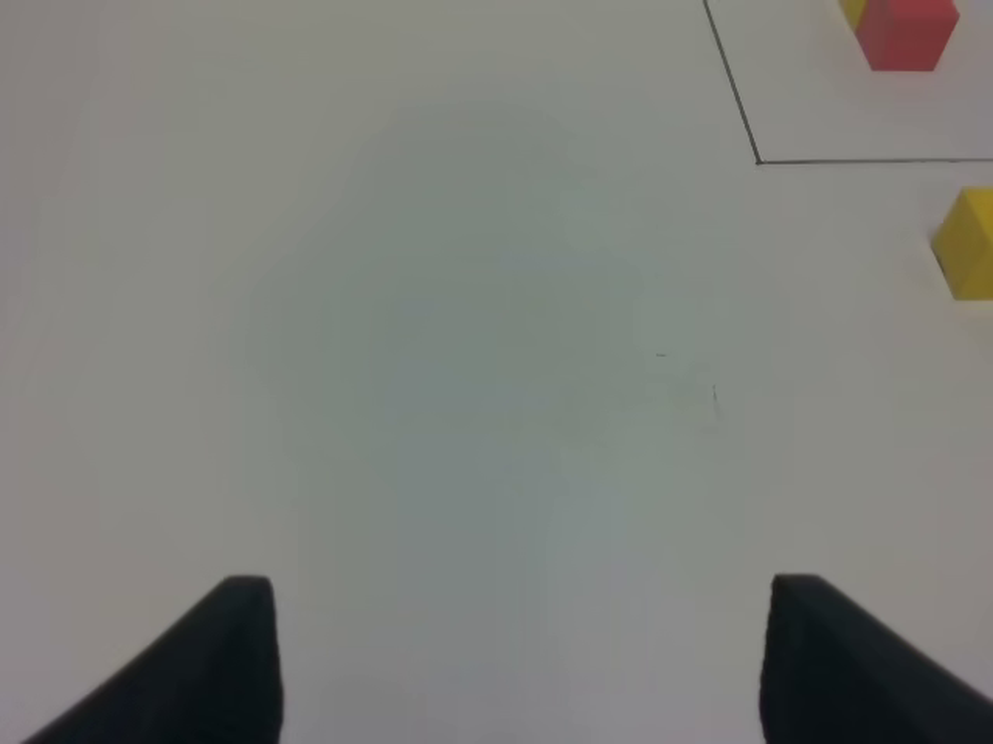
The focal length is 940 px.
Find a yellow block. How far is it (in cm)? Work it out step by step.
Pixel: (965, 242)
Edges: (961, 189), (961, 299)
Apparent size = 299 - 189 = 110 px
Physical size ~ 5.3 cm
Depth = focal length * physical size / apparent size = 940 * 5.3 / 110 = 45.3 cm
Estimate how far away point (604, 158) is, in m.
0.51
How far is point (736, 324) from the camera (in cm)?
44.5
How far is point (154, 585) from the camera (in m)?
0.36
